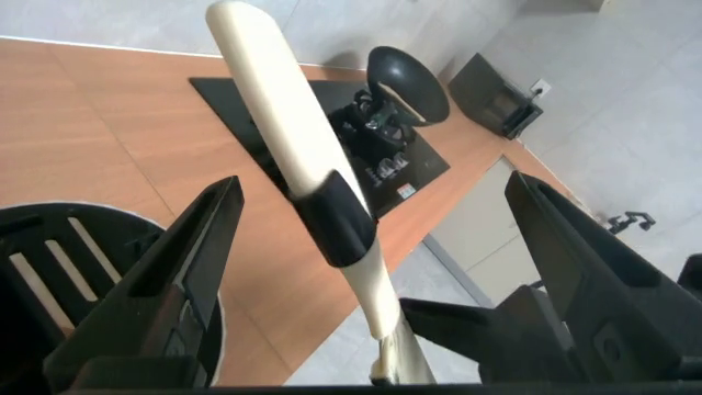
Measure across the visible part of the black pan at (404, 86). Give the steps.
Real size ≈ 26.6 cm
Endpoints: (370, 53), (440, 121)
Size in the image = √((440 − 370)² + (121 − 53)²) = 98 px
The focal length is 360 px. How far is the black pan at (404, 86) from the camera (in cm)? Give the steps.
Distance from the camera = focal length × real size / size in the image = 360 × 26.6 / 98 = 97.7 cm
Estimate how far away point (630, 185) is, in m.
1.786
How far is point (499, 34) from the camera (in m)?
1.935
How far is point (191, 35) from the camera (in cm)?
67.4
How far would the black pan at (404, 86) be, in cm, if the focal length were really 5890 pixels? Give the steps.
Distance from the camera = focal length × real size / size in the image = 5890 × 26.6 / 98 = 1598.7 cm
